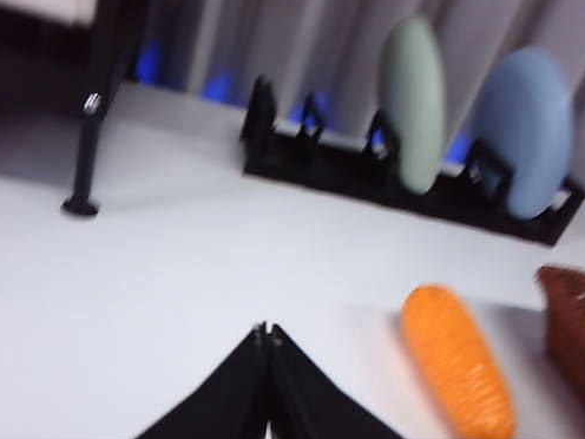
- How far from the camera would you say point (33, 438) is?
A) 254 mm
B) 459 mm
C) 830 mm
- A
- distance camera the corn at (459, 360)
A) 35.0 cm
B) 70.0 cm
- A
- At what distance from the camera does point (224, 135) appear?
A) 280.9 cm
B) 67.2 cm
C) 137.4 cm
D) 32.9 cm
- B
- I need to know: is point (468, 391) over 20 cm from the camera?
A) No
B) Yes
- B
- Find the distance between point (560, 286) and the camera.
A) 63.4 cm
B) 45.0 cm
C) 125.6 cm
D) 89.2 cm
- B
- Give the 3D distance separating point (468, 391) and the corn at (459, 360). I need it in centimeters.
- 2.1 cm
